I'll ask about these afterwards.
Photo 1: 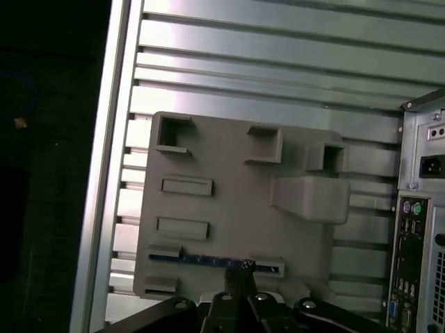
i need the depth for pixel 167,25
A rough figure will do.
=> 32 cm
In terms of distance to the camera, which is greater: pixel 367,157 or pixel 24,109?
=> Pixel 24,109
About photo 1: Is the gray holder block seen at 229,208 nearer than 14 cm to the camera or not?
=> No
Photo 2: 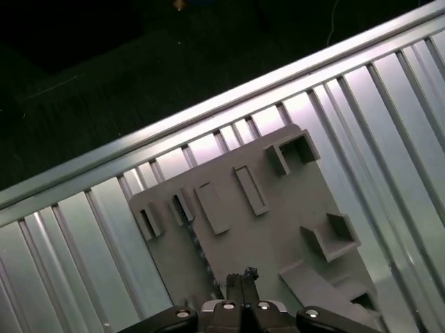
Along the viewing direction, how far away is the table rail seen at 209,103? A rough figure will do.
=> 31 cm
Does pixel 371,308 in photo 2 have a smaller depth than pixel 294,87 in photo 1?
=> Yes
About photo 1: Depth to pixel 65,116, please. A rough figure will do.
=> 111 cm
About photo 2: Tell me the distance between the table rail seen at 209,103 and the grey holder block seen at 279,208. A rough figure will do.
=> 14 cm
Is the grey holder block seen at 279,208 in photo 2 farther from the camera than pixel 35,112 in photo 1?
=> No
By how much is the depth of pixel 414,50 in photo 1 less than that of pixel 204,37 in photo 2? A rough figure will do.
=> 82 cm
